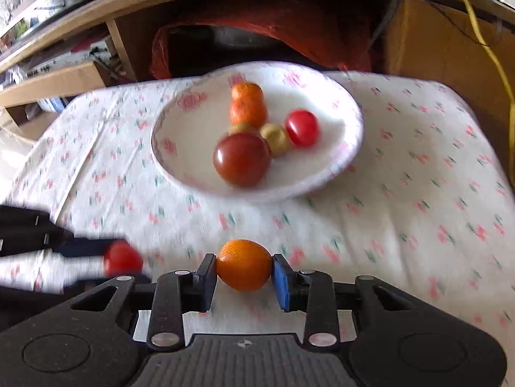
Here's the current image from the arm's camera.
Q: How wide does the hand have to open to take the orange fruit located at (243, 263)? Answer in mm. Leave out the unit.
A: 28
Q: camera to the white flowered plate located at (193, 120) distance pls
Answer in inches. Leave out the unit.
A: 9.9
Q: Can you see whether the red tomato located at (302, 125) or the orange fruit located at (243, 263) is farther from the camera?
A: red tomato
